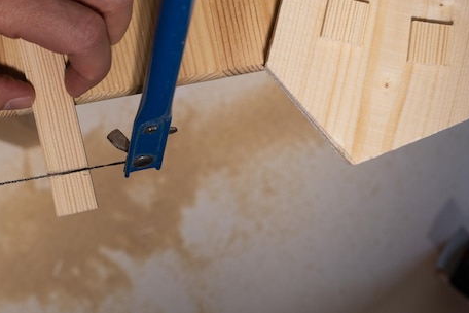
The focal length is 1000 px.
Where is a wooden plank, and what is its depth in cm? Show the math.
Pixel: (59, 129)
Edge pixels: (34, 44), (79, 211)
Size in pixels = √((79 − 34)² + (211 − 44)²) = 173 px
Actual size ≈ 8.7 cm
Depth = focal length × actual size ÷ size in pixels = 1000 × 8.7 ÷ 173 = 50.3 cm
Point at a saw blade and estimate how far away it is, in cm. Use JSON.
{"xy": [12, 181], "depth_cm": 51.1}
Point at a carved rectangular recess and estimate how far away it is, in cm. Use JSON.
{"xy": [345, 20], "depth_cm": 50.3}
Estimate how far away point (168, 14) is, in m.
0.411
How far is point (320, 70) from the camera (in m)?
0.504
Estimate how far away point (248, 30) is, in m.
0.514
